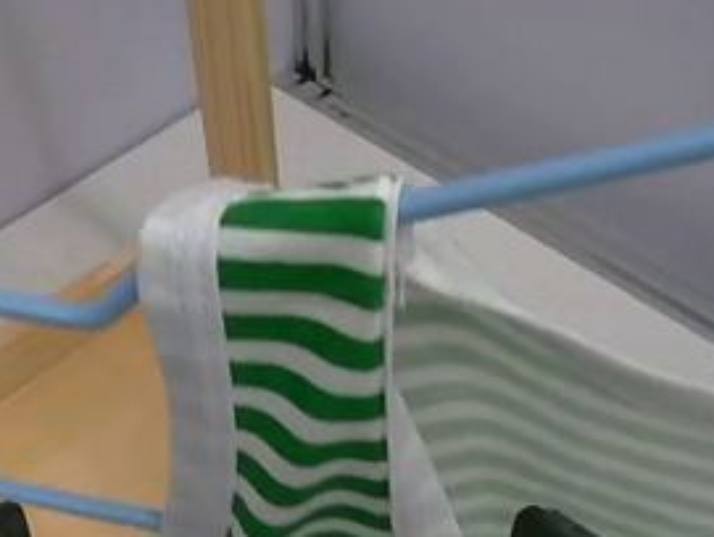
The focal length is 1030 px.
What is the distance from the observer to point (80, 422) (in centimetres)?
68.5

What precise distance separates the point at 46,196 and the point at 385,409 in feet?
2.481

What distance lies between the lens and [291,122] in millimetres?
928

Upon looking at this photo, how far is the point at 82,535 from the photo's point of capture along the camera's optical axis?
24.49 inches

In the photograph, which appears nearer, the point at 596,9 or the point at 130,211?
the point at 596,9

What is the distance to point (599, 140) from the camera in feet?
2.745

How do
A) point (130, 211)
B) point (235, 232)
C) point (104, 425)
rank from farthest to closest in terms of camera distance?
point (130, 211)
point (104, 425)
point (235, 232)

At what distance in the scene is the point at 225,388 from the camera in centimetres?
15.0

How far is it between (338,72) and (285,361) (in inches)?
35.20

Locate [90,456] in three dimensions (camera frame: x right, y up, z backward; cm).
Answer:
(-17.7, -12.5, -66.5)

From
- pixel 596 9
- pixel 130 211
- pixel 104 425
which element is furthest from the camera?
pixel 130 211

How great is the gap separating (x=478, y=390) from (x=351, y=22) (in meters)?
0.839

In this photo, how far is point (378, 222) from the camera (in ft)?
0.438

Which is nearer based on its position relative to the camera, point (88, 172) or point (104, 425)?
point (104, 425)

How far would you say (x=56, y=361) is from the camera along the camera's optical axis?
0.720 meters

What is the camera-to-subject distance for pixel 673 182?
0.809 meters

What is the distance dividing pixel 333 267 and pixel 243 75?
42.3 centimetres

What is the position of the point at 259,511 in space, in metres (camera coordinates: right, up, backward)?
(-0.016, -0.041, -0.169)

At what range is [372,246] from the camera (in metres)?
0.135

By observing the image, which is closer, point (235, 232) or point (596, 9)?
point (235, 232)

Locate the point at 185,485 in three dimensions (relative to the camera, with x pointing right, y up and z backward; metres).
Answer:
(-0.029, -0.036, -0.167)

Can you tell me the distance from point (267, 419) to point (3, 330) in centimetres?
58.4

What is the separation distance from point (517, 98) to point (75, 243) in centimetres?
37.8
